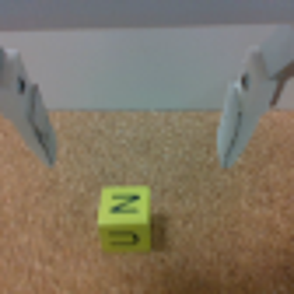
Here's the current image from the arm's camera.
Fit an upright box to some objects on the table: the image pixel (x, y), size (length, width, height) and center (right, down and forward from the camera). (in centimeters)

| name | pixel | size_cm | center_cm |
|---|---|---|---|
| yellow letter cube | [124, 211] | [3.6, 3.5, 3.5] | [-1.5, 5.4, 27.0] |

